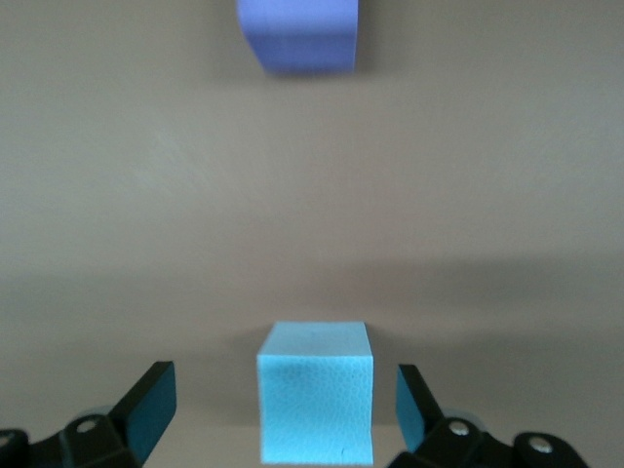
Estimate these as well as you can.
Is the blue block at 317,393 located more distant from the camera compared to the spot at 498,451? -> Yes.
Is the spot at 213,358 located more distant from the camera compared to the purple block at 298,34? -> Yes.
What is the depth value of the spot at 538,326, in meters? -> 0.246 m.
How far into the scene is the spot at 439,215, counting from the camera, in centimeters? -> 24.6 cm.
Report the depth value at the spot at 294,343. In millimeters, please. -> 212 mm.
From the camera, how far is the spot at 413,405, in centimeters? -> 12.1 cm.
